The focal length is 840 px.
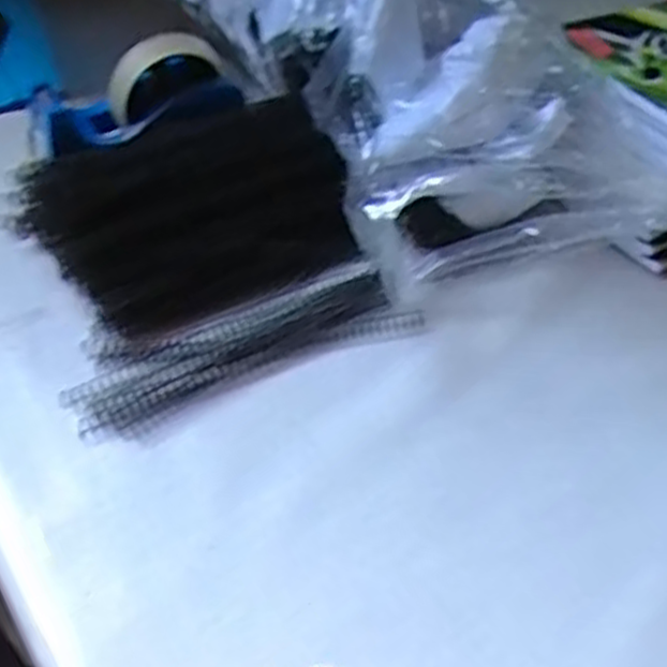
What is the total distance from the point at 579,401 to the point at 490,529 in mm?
127

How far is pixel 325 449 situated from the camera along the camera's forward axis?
50.0 centimetres

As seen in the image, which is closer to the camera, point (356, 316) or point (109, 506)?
point (109, 506)

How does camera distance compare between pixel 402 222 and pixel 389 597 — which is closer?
pixel 389 597

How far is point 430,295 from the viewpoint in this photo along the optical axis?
59.0 centimetres

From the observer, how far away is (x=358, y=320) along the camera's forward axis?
57.2cm

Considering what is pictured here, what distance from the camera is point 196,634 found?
419 millimetres

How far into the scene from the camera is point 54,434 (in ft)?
1.575

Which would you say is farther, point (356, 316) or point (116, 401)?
point (356, 316)

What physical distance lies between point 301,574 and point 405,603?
0.181ft

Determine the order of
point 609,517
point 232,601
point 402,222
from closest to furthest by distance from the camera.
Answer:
point 232,601 → point 609,517 → point 402,222

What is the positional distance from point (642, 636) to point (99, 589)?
28.0 centimetres

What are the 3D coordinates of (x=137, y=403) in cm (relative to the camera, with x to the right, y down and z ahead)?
(-11.7, 4.2, 50.0)

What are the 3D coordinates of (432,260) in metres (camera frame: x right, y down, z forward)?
(0.068, -0.051, 0.580)

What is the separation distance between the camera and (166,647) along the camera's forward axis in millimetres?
413

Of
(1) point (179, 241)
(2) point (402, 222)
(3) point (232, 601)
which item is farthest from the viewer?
(2) point (402, 222)

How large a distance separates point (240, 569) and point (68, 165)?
0.286 metres

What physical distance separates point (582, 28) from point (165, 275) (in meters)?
0.378

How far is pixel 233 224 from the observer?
22.73 inches

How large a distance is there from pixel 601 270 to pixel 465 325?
0.128 meters

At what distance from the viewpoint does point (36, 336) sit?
0.535 metres

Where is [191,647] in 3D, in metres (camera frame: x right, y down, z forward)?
(-0.070, 0.153, 0.415)

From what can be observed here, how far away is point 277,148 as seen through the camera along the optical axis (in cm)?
59.8
